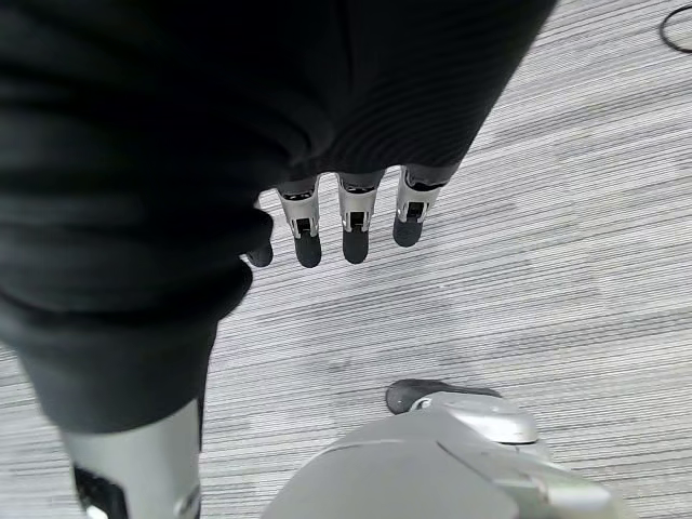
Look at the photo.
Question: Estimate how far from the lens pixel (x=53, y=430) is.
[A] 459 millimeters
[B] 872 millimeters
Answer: B

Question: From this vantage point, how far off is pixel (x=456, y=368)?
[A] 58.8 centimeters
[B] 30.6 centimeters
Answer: A

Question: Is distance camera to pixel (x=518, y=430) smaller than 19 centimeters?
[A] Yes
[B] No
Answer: B

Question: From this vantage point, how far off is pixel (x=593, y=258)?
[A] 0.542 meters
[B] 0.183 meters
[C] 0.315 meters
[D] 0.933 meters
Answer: A

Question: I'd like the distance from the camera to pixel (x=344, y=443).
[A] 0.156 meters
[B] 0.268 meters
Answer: A

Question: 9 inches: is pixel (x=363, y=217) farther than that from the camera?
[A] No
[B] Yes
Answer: A

